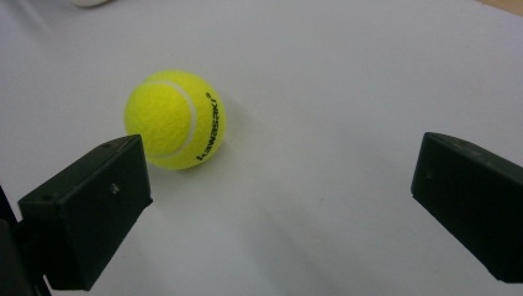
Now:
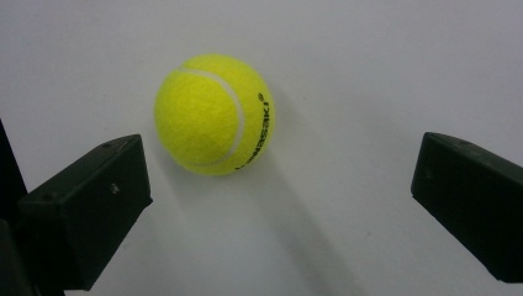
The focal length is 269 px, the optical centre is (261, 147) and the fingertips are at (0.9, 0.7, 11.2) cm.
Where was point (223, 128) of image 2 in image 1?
[178, 119]
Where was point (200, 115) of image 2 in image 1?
[159, 110]
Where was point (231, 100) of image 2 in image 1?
[183, 97]
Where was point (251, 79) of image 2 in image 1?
[198, 82]
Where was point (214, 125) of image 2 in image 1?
[171, 117]
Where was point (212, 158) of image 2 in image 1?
[174, 146]
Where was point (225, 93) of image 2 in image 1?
[177, 92]
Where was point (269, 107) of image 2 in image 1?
[217, 104]
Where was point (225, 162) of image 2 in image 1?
[185, 149]
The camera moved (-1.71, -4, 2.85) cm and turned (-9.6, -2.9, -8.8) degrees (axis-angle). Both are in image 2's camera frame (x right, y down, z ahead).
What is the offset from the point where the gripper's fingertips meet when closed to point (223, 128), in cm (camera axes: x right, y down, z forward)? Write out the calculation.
In image 1: (178, 119)
Lens distortion: small
Corrected for the turn = (178, 119) rotated by (9.6, 2.9, 8.8) degrees = (199, 61)
Disparity in y = 61 − 128 = -67 px
Pixels from centre = 61 − 147 = -86 px
Depth = (focal length × move down − pixels from centre × move ahead) ÷ disparity = (269 × (-4) − (-86) × 2.85) ÷ (-67) = (-1076 − (-245.1)) ÷ (-67) = -830.9 ÷ (-67) = 12.4 cm
Right of the camera = (x − centre x) × depth ÷ focal length = (223 − 261) × 12.4 ÷ 269 = -1.8 cm
Down from the camera = (y − centre y) × depth ÷ focal length = (128 − 147) × 12.4 ÷ 269 = -0.9 cm
Offset = (right, down, depth) − fingertips = (-1.8, -0.9, 12.4) − (0.9, 0.7, 11.2) = (-2.7, -1.6, 1.2) cm
Is that point where the fingertips would close? no
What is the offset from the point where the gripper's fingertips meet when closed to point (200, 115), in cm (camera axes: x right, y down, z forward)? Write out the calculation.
In image 1: (159, 110)
Lens distortion: small
Corrected for the turn = (159, 110) rotated by (9.6, 2.9, 8.8) degrees = (181, 49)
Disparity in y = 49 − 115 = -66 px
Pixels from centre = 49 − 147 = -98 px
Depth = (focal length × move down − pixels from centre × move ahead) ÷ disparity = (269 × (-4) − (-98) × 2.85) ÷ (-66) = (-1076 − (-279.3)) ÷ (-66) = -796.7 ÷ (-66) = 12.1 cm
Right of the camera = (x − centre x) × depth ÷ focal length = (200 − 261) × 12.1 ÷ 269 = -2.7 cm
Down from the camera = (y − centre y) × depth ÷ focal length = (115 − 147) × 12.1 ÷ 269 = -1.4 cm
Offset = (right, down, depth) − fingertips = (-2.7, -1.4, 12.1) − (0.9, 0.7, 11.2) = (-3.6, -2.1, 0.9) cm
Is that point where the fingertips would close? maybe
